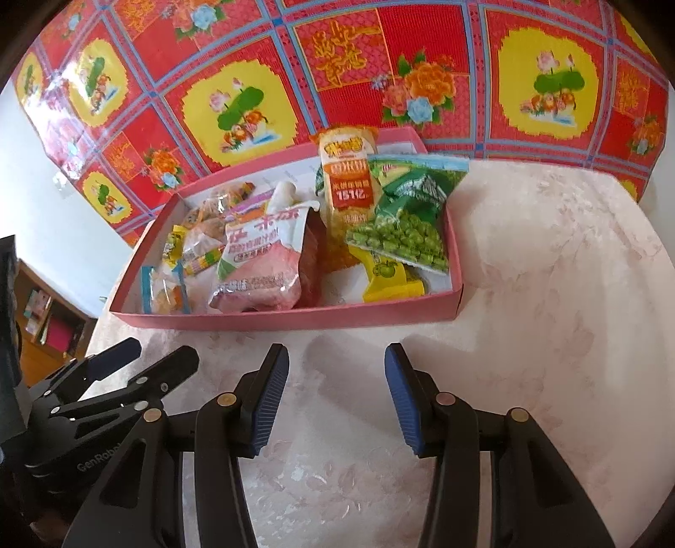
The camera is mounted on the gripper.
**Answer this for the image: the surface at <369, 360> closer to the camera than the surface at <501, 208>?**
Yes

**For this photo, is the surface at <289, 313> or the surface at <450, 405> closer to the camera?**
The surface at <450, 405>

**Check whether the distance from the camera to the surface at <423, 284> is below 200 mm.**
Yes

